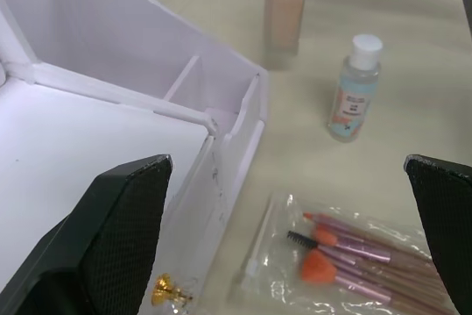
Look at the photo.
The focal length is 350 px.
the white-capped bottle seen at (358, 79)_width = 3.2 centimeters
